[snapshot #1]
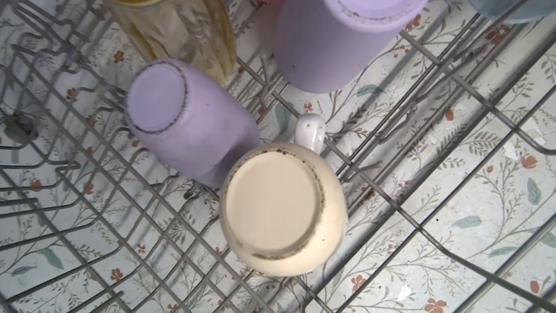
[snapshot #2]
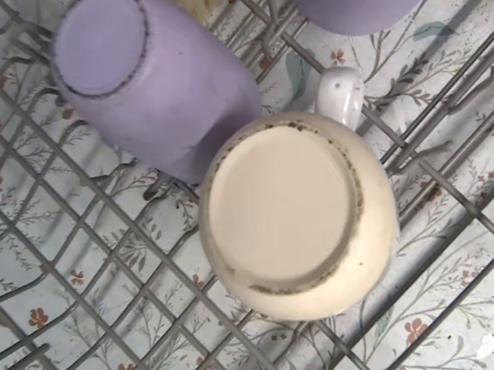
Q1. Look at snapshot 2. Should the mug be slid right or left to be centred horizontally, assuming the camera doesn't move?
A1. right

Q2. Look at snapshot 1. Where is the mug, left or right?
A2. left

